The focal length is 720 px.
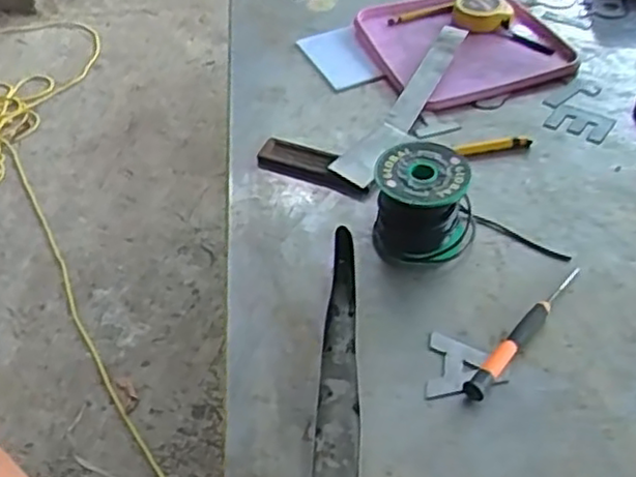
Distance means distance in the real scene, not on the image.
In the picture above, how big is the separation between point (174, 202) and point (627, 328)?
4.456 feet

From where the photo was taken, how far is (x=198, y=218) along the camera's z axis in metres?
1.725

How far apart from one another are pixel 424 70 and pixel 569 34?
239 mm

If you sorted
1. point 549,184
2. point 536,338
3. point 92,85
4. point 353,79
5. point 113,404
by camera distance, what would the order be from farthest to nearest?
1. point 92,85
2. point 113,404
3. point 353,79
4. point 549,184
5. point 536,338

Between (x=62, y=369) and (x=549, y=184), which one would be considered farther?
(x=62, y=369)

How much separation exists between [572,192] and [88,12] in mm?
2026

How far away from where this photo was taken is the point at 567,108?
27.93 inches

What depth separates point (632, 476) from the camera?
43.4 cm

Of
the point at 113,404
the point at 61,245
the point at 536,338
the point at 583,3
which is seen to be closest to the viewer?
the point at 536,338

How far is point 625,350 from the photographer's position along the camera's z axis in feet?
1.628

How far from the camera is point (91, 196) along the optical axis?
1.782m

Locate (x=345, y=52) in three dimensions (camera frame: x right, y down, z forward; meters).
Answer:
(0.029, -0.201, 0.779)

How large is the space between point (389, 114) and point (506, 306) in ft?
0.819

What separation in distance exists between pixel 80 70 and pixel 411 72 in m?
1.744

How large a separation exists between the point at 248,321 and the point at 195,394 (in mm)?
901

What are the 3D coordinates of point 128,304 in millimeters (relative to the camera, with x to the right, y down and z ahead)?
(-406, 142, 1546)

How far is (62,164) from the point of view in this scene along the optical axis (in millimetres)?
1866

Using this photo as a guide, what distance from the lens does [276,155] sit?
65.4 cm

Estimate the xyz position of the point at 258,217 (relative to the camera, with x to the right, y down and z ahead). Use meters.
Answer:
(-0.051, -0.018, 0.613)

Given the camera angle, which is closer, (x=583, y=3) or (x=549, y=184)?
(x=549, y=184)

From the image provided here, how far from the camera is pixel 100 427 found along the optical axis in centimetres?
134.5

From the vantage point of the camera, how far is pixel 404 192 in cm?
52.9

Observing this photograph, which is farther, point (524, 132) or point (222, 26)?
point (222, 26)
